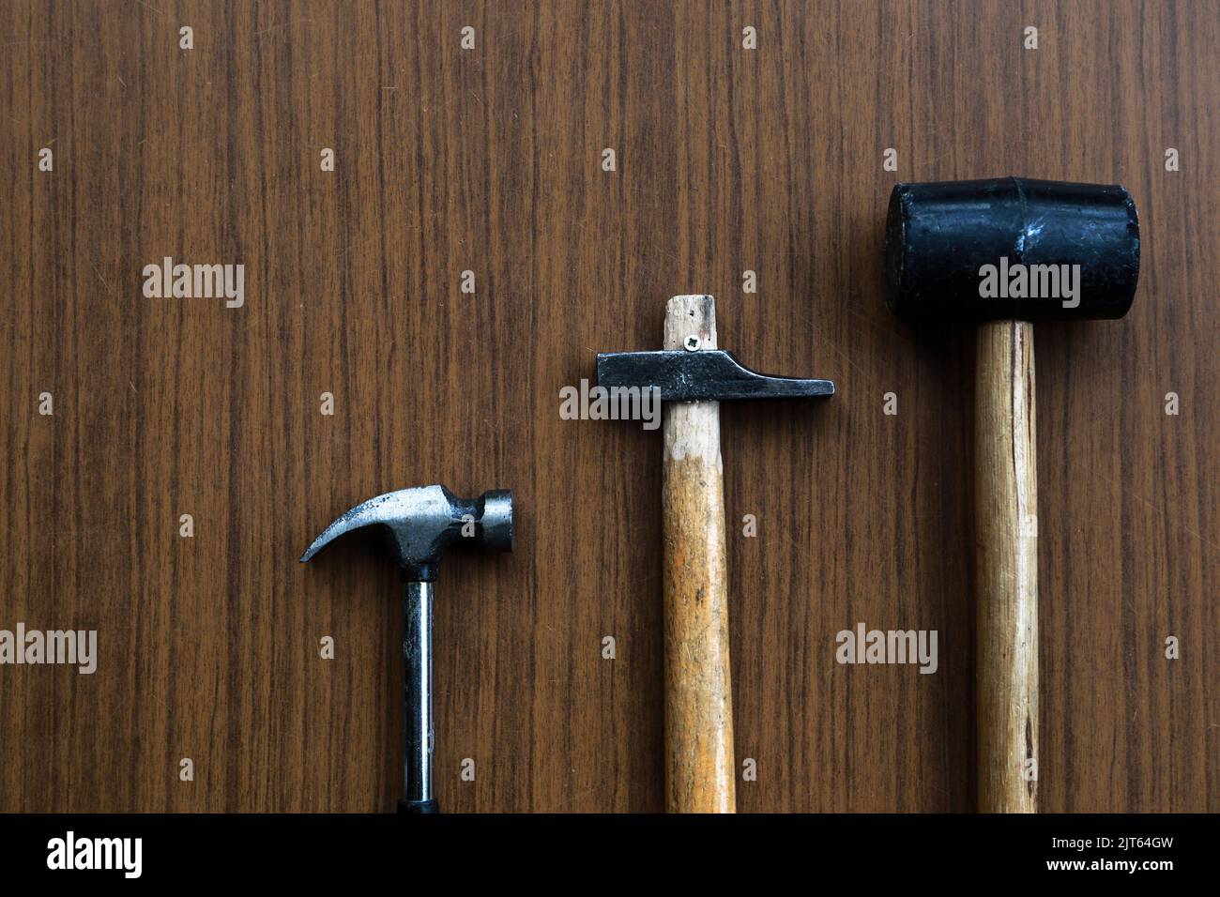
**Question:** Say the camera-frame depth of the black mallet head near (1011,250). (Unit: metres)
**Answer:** 0.653 metres.

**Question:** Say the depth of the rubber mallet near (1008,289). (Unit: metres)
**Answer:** 0.656 metres.

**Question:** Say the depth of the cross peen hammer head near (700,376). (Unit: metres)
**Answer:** 0.681 metres.

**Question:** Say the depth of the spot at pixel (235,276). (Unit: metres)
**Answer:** 0.722 metres.

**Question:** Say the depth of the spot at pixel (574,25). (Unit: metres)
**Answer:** 0.723 metres.

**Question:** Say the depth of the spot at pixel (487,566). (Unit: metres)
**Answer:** 0.708 metres.

